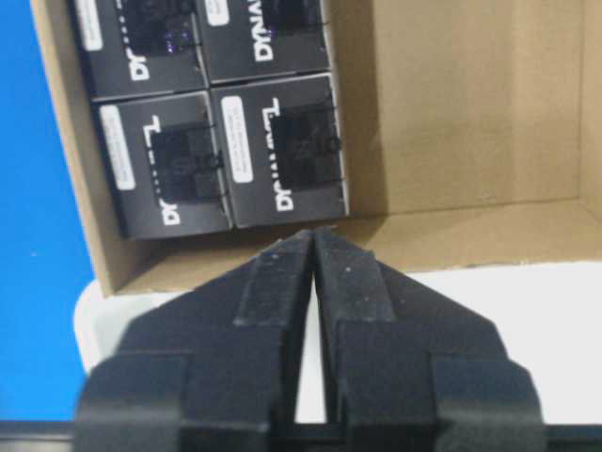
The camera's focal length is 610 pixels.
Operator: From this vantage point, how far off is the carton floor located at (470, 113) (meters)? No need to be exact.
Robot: 0.29
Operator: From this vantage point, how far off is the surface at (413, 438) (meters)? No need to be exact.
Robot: 0.08
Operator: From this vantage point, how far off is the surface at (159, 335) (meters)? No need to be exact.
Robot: 0.09
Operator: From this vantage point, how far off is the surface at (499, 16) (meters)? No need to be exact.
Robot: 0.28
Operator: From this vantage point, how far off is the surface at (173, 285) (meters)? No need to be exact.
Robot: 0.27
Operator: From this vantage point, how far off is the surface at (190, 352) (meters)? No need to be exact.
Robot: 0.08
